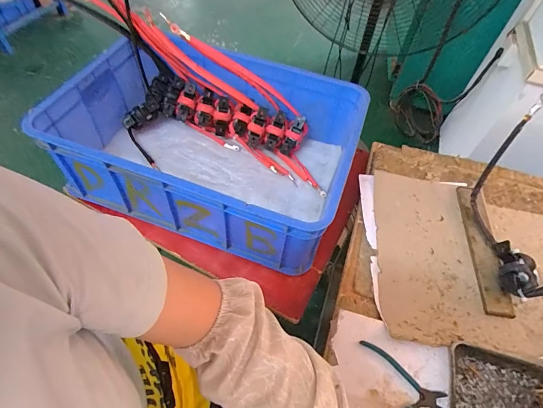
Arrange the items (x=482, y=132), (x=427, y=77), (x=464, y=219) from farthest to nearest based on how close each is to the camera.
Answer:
(x=427, y=77) > (x=482, y=132) > (x=464, y=219)

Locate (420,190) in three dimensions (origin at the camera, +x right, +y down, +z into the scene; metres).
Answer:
(0.358, -0.031, 0.810)

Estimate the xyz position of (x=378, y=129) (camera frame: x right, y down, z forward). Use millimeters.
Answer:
(762, -529, 2401)

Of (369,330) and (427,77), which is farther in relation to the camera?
(427,77)

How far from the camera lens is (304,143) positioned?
36.08 inches

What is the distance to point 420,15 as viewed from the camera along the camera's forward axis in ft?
6.489

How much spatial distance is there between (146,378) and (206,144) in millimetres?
603

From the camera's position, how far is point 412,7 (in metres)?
1.918

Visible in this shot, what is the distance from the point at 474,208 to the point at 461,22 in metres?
1.331

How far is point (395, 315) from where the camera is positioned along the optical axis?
0.610 m

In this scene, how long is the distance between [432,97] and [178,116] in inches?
66.32

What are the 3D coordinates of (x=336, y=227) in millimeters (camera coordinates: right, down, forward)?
(146, 52, 757)

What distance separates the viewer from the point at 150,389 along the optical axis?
397 mm

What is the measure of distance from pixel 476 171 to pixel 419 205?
195 millimetres

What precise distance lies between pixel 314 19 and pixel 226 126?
72.5 centimetres

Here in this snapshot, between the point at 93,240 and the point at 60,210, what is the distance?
0.027m

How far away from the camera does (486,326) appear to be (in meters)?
0.621

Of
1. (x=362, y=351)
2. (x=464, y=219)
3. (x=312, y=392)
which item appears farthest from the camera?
(x=464, y=219)

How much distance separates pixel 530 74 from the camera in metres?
1.126

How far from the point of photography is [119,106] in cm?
81.9

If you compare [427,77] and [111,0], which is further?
[427,77]

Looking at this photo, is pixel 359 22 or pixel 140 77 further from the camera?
pixel 359 22

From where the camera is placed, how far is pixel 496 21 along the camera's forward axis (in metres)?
1.579
